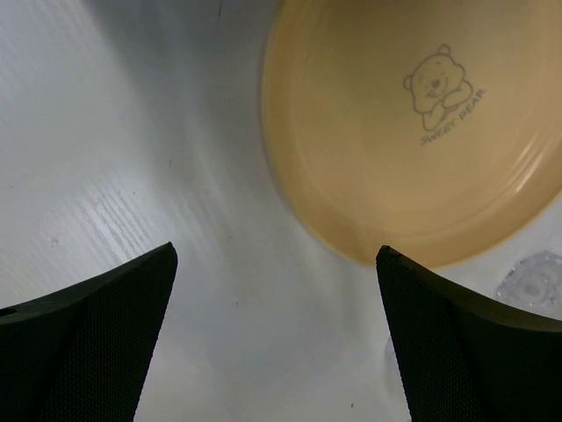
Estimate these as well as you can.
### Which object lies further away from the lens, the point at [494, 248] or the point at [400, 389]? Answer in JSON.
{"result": "point at [400, 389]"}

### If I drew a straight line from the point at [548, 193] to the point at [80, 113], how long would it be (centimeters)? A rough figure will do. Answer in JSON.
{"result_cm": 30}

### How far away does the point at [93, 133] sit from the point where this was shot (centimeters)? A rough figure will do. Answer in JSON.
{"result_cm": 16}

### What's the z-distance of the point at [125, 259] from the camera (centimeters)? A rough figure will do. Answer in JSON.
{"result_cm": 19}

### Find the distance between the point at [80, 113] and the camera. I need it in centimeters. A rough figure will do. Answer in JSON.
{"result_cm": 15}

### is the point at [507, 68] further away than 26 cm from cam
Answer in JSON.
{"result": false}

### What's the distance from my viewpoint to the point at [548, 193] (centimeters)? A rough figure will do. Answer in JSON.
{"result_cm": 24}

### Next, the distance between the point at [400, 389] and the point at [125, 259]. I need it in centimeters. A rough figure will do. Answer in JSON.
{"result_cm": 25}

